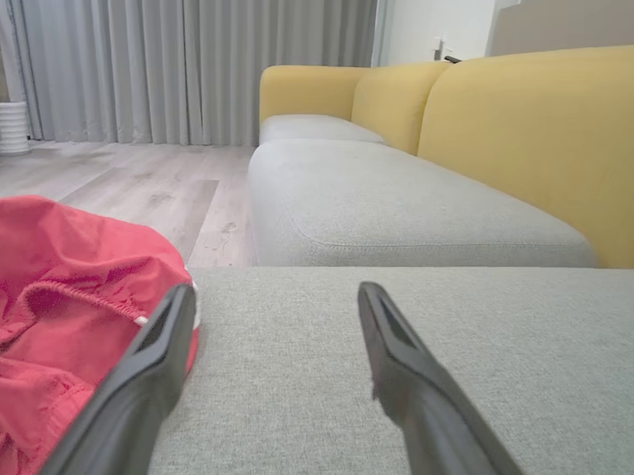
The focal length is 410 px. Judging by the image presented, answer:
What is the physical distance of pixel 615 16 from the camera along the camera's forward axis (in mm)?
1204

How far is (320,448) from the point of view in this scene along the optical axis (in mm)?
217

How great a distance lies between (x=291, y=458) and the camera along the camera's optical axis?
0.690 feet

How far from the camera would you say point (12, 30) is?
10.167 ft

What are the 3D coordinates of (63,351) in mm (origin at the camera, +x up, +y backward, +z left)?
(-65, -214, 145)

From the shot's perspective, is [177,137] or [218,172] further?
[177,137]

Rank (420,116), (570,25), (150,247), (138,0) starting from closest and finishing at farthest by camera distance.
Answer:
(150,247)
(570,25)
(420,116)
(138,0)

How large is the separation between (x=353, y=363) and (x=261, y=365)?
6.5 centimetres

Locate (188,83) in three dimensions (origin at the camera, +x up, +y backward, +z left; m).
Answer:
(1.328, -3.463, 1.102)

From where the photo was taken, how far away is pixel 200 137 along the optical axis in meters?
3.623

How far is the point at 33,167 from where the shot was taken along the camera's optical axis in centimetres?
242.5

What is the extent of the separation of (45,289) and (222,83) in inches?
142.31

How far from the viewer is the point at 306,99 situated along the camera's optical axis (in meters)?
2.855

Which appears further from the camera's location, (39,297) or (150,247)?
(150,247)

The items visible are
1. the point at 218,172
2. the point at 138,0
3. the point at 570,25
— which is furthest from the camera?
the point at 138,0

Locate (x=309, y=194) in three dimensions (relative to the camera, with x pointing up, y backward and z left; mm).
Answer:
(89, -857, 16)

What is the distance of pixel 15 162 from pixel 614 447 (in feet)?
10.754

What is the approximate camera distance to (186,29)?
131.09 inches

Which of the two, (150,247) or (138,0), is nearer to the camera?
(150,247)

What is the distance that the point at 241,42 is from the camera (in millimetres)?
3432

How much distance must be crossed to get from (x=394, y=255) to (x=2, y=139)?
2.901m

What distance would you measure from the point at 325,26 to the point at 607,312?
11.851 feet

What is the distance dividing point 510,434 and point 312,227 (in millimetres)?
505
